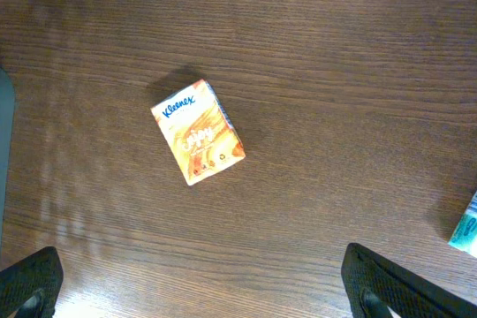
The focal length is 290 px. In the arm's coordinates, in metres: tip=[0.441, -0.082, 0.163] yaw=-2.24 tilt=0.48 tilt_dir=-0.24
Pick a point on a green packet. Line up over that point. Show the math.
Green packet: pixel (466, 241)
Where the gripper would land: (242, 192)
Error right in the image ≈ 0.168 m
Error up in the image ≈ -0.028 m
Image right, in the arm's axes = (cos(yaw), sin(yaw)) = (cos(-2.24), sin(-2.24)) = (-0.620, -0.784)
Image up, in the arm's axes = (-sin(yaw), cos(yaw)) = (0.784, -0.620)
Move = error right * image right + error up * image up = 0.168 * (-0.620, -0.784) + (-0.028) * (0.784, -0.620) = (-0.126, -0.114) m
Goal = tip + move = (0.441, -0.082) + (-0.126, -0.114) = (0.315, -0.196) m
Length of the move = sqrt((-0.126)^2 + (-0.114)^2) = 0.170 m
Lined up to begin with (within 0.02 m)? 0.170 >= 0.02, so no
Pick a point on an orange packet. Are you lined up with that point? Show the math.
Orange packet: pixel (190, 115)
Where the gripper would land: (242, 192)
Error right in the image ≈ -0.041 m
Error up in the image ≈ 0.067 m
Image right, in the arm's axes = (cos(yaw), sin(yaw)) = (cos(-2.24), sin(-2.24)) = (-0.620, -0.784)
Image up, in the arm's axes = (-sin(yaw), cos(yaw)) = (0.784, -0.620)
Move = error right * image right + error up * image up = -0.041 * (-0.620, -0.784) + 0.067 * (0.784, -0.620) = (0.078, -0.009) m
Goal = tip + move = (0.441, -0.082) + (0.078, -0.009) = (0.519, -0.091) m
Length of the move = sqrt(0.078^2 + (-0.009)^2) = 0.079 m
Lined up (within 0.02 m)? 0.079 >= 0.02, so no
